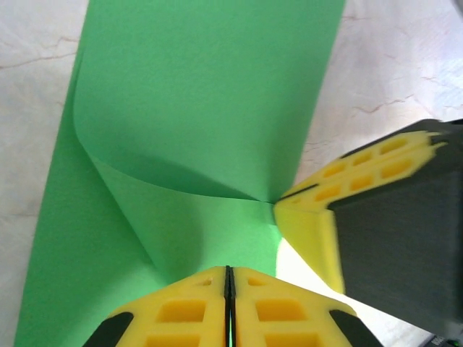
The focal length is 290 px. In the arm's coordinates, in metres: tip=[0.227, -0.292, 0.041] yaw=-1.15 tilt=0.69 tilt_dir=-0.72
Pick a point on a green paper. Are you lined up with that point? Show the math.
Green paper: pixel (192, 95)
Going straight down, the gripper lands at: (194, 256)
Error right in the picture ≈ 0.001 m
Error up in the picture ≈ 0.061 m
Picture right, in the arm's axes = (cos(yaw), sin(yaw)) = (cos(-1.15), sin(-1.15)) = (0.408, -0.913)
Picture up, in the arm's axes = (-sin(yaw), cos(yaw)) = (0.913, 0.408)
Move = error right × picture right + error up × picture up = 0.001 × (0.408, -0.913) + 0.061 × (0.913, 0.408) = (0.056, 0.024) m
New position = tip + move = (0.227, -0.292) + (0.056, 0.024) = (0.283, -0.268) m
Length of the move = √(0.056² + 0.024²) = 0.061 m
Lined up (within 0.02 m)? 0.061 ≥ 0.02, so no
